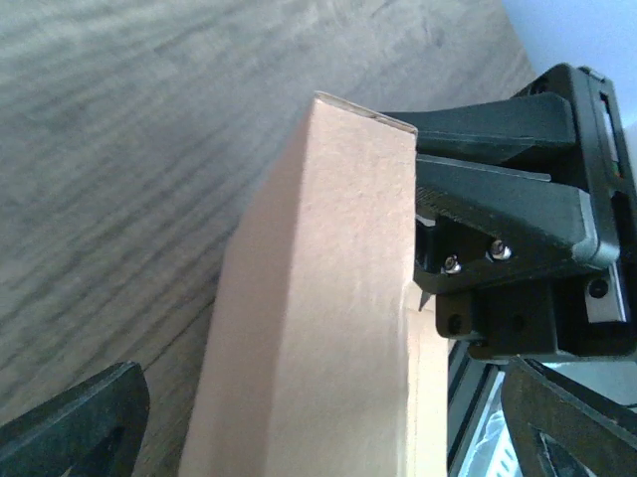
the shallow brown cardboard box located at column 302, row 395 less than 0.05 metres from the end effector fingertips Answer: Yes
